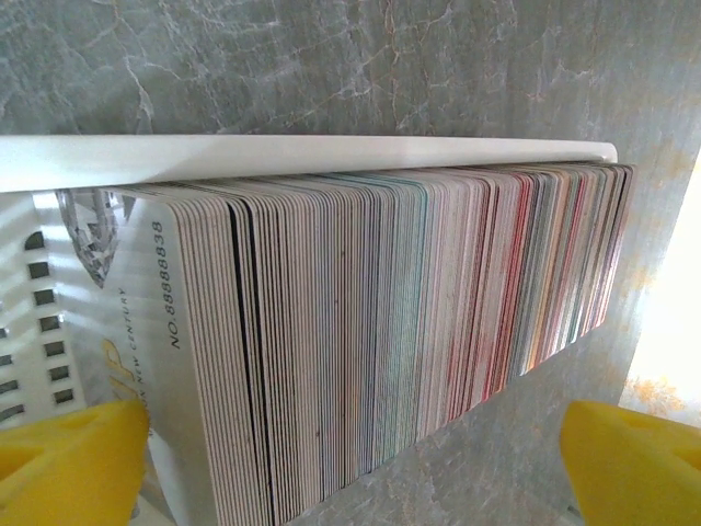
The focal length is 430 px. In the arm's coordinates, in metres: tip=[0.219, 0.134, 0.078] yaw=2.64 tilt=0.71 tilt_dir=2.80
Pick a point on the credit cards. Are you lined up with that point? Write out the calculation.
Credit cards: at (383, 329)
Spot straight below the gripper: (325, 395)
Offset right in the picture ≈ 0.019 m
Offset up in the picture ≈ 0.011 m
Picture right, in the arm's axes = (cos(yaw), sin(yaw)) = (cos(2.64), sin(2.64)) = (-0.877, 0.481)
Picture up, in the arm's axes = (-sin(yaw), cos(yaw)) = (-0.481, -0.877)
Move = offset right * picture right + offset up * picture up = 0.019 * (-0.877, 0.481) + 0.011 * (-0.481, -0.877) = (-0.022, -0.001) m
Target = tip + move = (0.219, 0.134) + (-0.022, -0.001) = (0.197, 0.133) m
Distance to move = sqrt((-0.022)^2 + (-0.001)^2) = 0.022 m
Lined up (within 0.02 m)? 0.022 >= 0.02, so no
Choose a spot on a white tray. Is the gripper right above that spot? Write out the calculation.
White tray: at (307, 153)
Spot straight below the gripper: (325, 395)
Offset right in the picture ≈ 0.007 m (measured in the arm's xy plane; from this camera angle, the point appears left of the landing spot)
Offset up in the picture ≈ 0.054 m
Picture right, in the arm's axes = (cos(yaw), sin(yaw)) = (cos(2.64), sin(2.64)) = (-0.877, 0.481)
Picture up, in the arm's axes = (-sin(yaw), cos(yaw)) = (-0.481, -0.877)
Move = offset right * picture right + offset up * picture up = 0.007 * (-0.877, 0.481) + 0.054 * (-0.481, -0.877) = (-0.032, -0.044) m
Target = tip + move = (0.219, 0.134) + (-0.032, -0.044) = (0.187, 0.090) m
Distance to move = sqrt((-0.032)^2 + (-0.044)^2) = 0.054 m
Lined up (within 0.02 m)? 0.054 >= 0.02, so no
